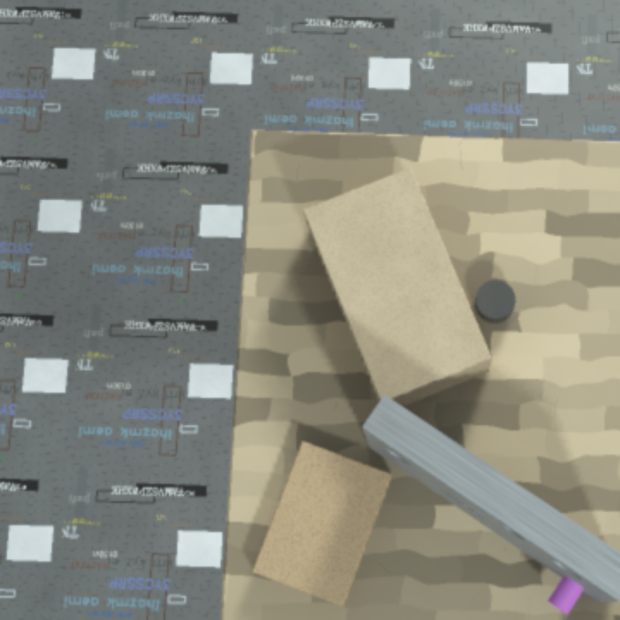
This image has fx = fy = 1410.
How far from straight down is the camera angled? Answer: 13°
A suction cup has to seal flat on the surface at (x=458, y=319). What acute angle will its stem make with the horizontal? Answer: 90°
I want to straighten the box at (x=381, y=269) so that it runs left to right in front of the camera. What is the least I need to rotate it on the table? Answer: 69°
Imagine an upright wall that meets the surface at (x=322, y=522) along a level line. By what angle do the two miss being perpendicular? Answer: 0°
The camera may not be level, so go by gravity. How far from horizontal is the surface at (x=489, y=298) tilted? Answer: 0°
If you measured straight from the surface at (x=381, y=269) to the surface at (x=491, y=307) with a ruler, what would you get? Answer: 4 inches
